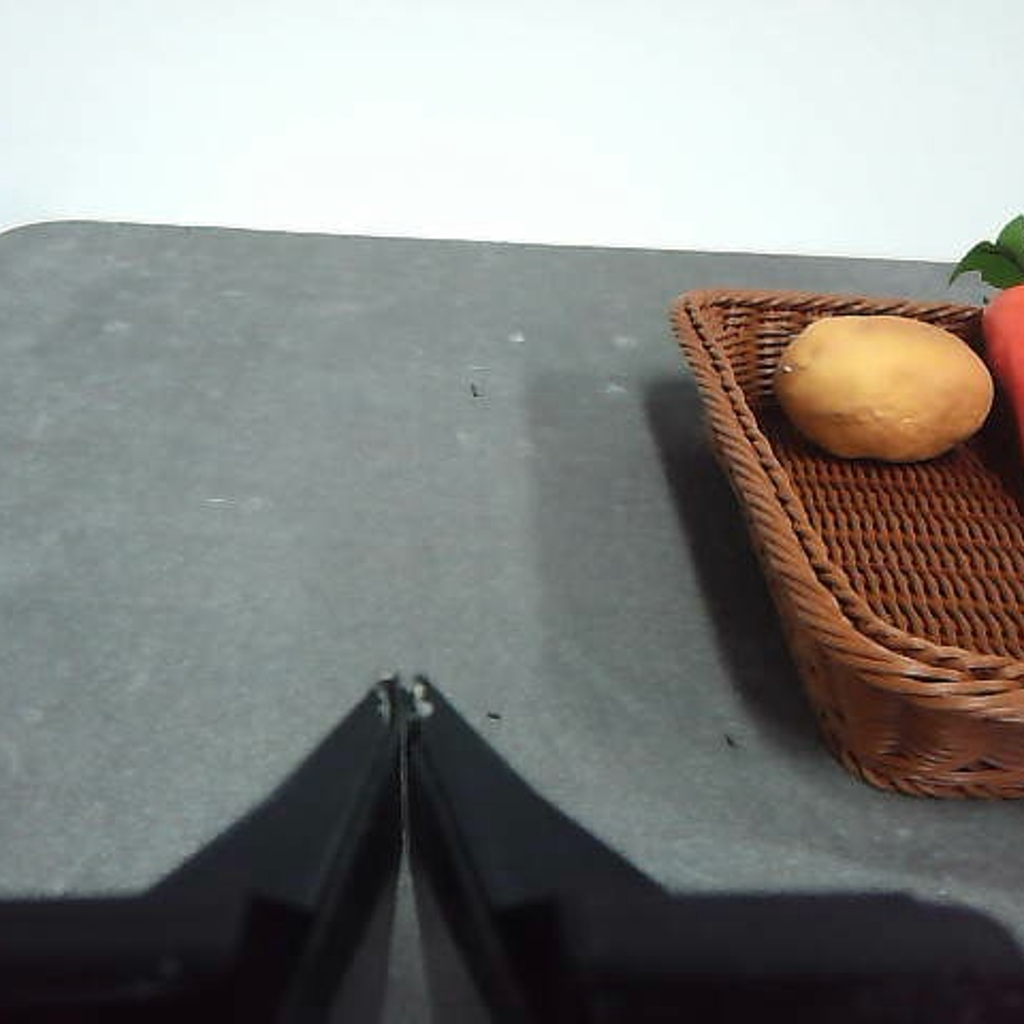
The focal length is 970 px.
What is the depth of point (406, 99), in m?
0.688
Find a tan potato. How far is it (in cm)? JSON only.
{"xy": [892, 389], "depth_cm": 39.2}
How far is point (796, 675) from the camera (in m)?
0.322
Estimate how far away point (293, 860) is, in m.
0.084
